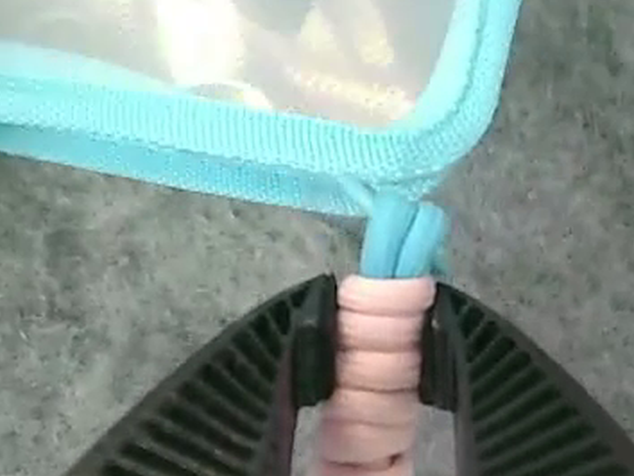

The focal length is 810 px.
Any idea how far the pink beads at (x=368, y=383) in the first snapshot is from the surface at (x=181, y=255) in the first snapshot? Approx. 5.3 inches
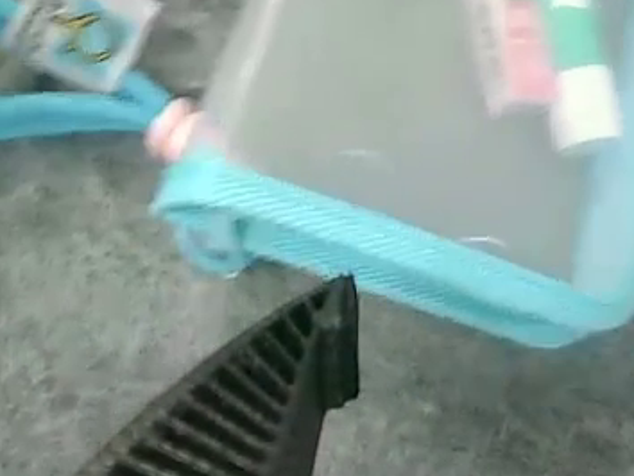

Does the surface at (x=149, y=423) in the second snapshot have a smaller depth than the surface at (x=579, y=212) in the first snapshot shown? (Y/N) Y
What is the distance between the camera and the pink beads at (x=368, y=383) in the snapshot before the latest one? Approx. 5.0 inches
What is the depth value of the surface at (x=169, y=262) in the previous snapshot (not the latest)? Approx. 10.0 inches
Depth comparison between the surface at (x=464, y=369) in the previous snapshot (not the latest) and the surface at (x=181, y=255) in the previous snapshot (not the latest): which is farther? The surface at (x=181, y=255) in the previous snapshot (not the latest)
